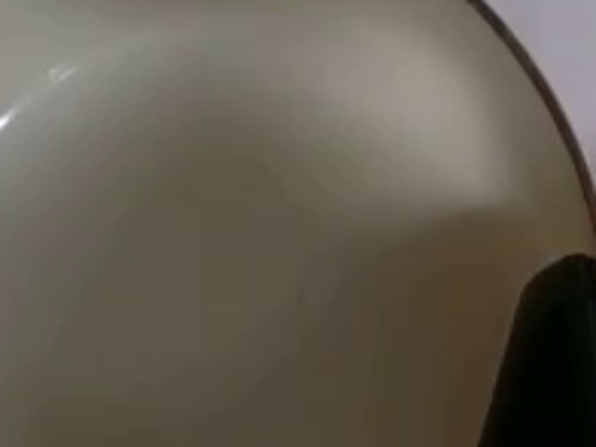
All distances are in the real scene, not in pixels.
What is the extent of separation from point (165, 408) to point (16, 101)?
0.211 feet

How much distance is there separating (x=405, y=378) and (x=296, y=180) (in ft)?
0.141

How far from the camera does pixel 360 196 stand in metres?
0.184

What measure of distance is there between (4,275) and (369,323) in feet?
0.236

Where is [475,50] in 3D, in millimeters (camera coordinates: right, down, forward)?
(29, -28, 163)

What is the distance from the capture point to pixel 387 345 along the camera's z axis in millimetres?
177

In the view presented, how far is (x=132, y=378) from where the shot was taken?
0.653 ft

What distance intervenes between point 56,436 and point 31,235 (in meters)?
0.039

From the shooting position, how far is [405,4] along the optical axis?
0.169 m

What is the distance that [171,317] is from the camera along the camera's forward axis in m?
0.199

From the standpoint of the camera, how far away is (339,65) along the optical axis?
18.2cm

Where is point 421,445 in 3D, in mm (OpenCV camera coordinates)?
(21, 38, 169)

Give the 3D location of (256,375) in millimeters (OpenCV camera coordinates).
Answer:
(-7, 28, 191)

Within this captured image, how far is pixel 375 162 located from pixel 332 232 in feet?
0.051

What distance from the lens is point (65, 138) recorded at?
206mm

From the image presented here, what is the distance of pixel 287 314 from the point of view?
0.190 m

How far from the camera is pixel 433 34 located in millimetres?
168
